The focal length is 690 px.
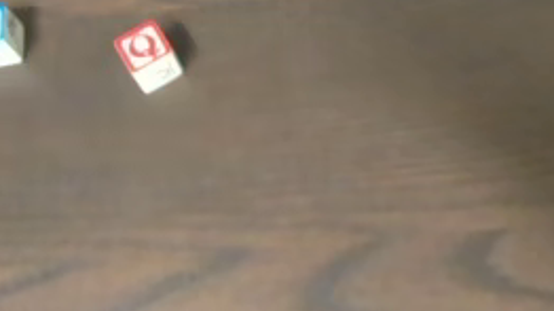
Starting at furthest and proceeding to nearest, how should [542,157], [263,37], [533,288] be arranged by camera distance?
[263,37] → [542,157] → [533,288]

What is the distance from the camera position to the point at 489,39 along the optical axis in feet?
1.501

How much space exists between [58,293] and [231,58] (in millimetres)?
188

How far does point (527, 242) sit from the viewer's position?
407 millimetres

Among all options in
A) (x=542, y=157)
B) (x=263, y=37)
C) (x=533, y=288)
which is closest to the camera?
(x=533, y=288)

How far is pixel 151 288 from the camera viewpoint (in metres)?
0.427

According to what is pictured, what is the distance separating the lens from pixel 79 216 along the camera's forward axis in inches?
17.68

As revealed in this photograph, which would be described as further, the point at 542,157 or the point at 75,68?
the point at 75,68

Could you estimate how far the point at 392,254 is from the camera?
415 millimetres

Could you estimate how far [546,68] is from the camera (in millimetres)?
444

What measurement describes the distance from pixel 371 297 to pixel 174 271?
4.78 inches

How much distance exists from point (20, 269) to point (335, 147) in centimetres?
21.2

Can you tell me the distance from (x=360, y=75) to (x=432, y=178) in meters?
0.086

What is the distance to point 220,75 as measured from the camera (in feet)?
1.550

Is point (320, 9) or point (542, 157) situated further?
point (320, 9)

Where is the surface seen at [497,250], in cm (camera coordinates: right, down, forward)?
(13.4, 5.8, 40.7)

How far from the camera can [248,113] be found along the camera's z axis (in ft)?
1.508

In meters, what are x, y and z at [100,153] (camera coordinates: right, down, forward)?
(-0.115, -0.002, 0.463)

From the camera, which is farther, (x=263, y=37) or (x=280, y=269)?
(x=263, y=37)

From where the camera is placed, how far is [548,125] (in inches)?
16.94

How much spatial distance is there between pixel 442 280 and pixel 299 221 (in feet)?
0.311

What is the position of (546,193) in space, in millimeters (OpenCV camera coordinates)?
(168, 24, 416)

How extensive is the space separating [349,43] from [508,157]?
0.432ft
